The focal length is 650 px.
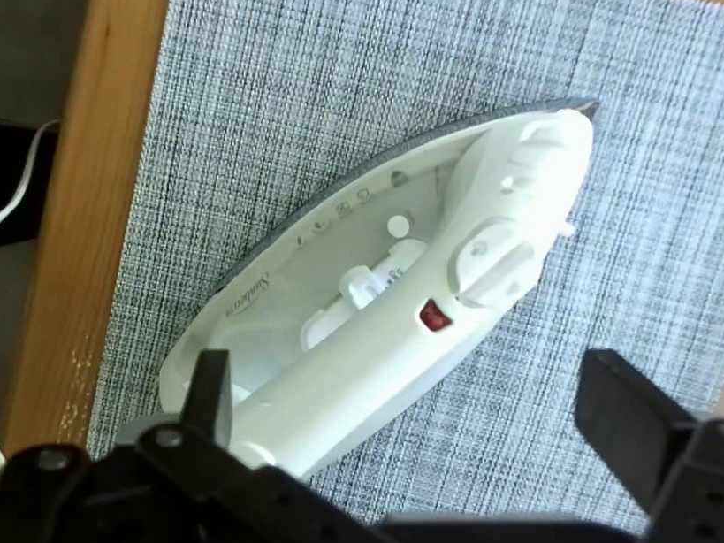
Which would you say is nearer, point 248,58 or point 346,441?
point 346,441

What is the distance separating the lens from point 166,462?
10.4 cm

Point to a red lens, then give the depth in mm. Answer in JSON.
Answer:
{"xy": [436, 317], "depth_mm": 239}

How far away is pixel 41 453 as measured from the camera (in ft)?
0.330

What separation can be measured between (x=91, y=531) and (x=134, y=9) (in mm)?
278

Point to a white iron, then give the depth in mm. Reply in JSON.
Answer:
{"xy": [335, 383], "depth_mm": 247}

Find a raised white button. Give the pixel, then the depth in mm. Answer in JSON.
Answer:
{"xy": [540, 133], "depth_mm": 273}

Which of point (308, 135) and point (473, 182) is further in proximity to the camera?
point (308, 135)

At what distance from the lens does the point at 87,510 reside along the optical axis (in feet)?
0.331

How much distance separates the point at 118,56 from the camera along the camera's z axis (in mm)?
316

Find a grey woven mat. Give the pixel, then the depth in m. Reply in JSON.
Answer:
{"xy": [281, 82], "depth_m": 0.323}

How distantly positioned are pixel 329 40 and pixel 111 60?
0.109 m

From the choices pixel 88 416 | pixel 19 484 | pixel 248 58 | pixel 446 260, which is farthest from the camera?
pixel 88 416

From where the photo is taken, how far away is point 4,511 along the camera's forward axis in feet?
0.291

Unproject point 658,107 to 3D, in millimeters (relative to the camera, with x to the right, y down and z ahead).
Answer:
(141, -79, 335)

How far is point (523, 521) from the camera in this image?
0.325ft

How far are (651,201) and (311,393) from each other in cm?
20.6

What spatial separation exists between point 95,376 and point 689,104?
338 mm

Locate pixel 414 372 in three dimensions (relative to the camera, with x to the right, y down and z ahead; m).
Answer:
(0.019, 0.038, 0.244)

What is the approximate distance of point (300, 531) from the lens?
84mm

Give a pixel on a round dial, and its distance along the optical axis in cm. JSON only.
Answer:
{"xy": [493, 259], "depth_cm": 23.6}

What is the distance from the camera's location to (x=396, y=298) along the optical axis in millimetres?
247
